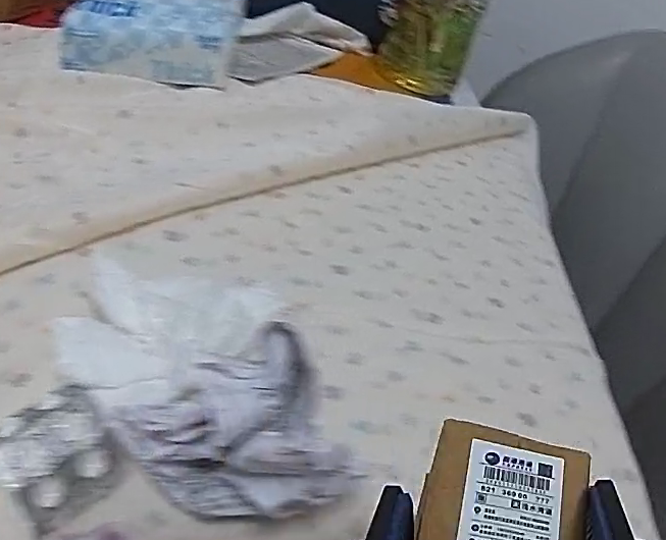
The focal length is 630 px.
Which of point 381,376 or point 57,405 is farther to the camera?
point 381,376

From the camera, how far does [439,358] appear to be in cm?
28.9

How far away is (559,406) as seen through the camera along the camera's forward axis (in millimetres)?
280

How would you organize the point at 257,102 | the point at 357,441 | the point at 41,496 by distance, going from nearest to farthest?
1. the point at 41,496
2. the point at 357,441
3. the point at 257,102

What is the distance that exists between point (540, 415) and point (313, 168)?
0.21 m

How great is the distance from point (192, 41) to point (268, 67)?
0.12m

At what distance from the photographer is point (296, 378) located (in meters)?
0.18

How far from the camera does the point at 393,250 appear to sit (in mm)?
355

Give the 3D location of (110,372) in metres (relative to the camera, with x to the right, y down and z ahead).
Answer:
(-0.085, 0.035, 0.224)

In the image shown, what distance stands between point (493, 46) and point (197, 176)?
79.0 centimetres

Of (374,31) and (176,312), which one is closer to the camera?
(176,312)

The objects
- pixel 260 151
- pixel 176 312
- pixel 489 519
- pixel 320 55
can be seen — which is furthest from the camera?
pixel 320 55

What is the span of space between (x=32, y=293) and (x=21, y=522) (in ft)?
0.37

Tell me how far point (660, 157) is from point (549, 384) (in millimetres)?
409

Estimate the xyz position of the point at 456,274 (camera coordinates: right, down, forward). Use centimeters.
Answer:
(7.0, 0.2, 35.1)

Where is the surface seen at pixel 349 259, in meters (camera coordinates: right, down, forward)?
(0.009, -0.006, 0.338)

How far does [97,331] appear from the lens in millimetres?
237

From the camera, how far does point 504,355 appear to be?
0.30 meters

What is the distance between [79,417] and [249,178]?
19.5 cm

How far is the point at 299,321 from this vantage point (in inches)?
11.35

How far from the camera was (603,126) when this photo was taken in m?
0.62

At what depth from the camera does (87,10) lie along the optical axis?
42.1cm
